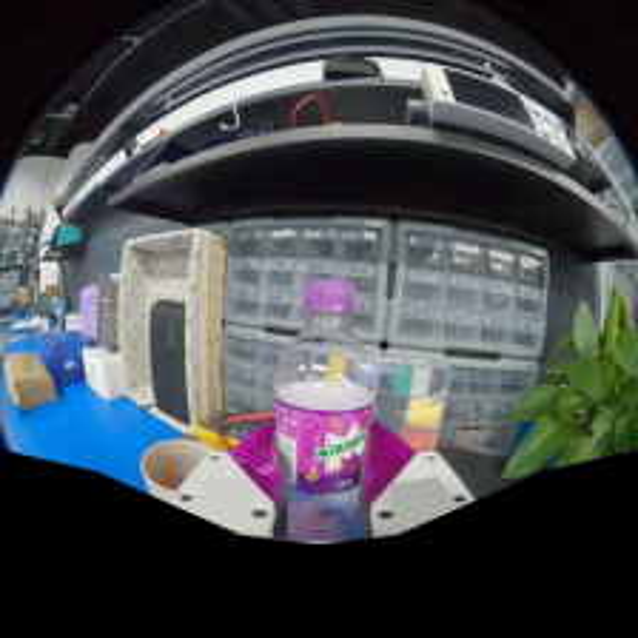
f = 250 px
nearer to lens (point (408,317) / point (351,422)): point (351,422)
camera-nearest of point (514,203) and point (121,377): point (514,203)
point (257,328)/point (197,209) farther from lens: point (197,209)
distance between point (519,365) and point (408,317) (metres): 0.21
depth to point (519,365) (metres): 0.29
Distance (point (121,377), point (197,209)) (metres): 0.46
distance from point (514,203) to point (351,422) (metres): 0.40
